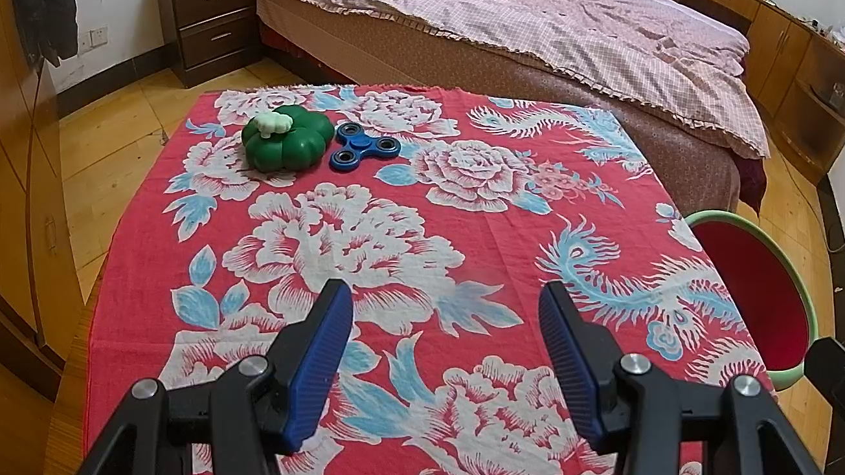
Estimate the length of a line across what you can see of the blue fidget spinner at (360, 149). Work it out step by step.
Real span ≈ 5.7 cm
Endpoints: (339, 145), (393, 157)
Span in pixels = √((393 − 339)² + (157 − 145)²) = 55 px
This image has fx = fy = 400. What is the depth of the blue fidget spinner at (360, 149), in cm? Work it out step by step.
Depth = focal length × real span ÷ span in pixels = 400 × 5.7 ÷ 55 = 41.5 cm
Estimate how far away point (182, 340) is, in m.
0.21
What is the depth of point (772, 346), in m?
0.37
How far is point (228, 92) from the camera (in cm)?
45.1
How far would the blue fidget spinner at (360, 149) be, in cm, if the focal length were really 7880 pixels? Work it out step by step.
Depth = focal length × real span ÷ span in pixels = 7880 × 5.7 ÷ 55 = 816.7 cm
